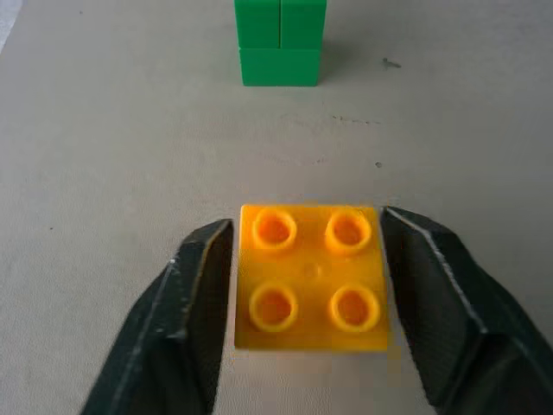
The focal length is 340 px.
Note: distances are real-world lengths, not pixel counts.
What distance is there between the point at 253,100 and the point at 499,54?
107 millimetres

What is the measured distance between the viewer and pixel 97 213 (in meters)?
0.116

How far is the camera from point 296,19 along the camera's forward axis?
0.120 m

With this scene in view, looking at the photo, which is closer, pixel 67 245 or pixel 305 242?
pixel 305 242

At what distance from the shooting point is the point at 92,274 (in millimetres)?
107

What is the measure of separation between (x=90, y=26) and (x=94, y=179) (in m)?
0.081

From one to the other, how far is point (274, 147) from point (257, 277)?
6.0cm

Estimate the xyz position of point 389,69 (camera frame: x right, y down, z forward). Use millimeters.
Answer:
(46, -58, 142)

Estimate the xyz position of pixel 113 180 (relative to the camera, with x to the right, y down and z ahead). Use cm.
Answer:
(-5.8, -1.0, 12.2)

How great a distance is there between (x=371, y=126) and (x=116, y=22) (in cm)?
12.4

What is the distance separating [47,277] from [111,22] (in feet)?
0.382

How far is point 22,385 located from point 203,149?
8.9 centimetres

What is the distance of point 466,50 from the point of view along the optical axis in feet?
0.479

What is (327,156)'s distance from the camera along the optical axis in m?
0.125

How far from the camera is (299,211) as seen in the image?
0.292 feet

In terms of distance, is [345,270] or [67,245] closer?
[345,270]

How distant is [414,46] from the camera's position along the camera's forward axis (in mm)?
147

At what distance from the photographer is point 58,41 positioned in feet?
0.491

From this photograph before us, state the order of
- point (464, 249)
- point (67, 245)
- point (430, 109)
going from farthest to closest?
point (430, 109)
point (67, 245)
point (464, 249)

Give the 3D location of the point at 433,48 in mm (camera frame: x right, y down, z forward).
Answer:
(67, -69, 146)

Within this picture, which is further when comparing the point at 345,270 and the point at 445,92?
the point at 445,92

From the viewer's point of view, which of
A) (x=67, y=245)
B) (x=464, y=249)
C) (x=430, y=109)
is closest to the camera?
(x=464, y=249)

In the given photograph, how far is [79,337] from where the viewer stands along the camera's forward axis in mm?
99
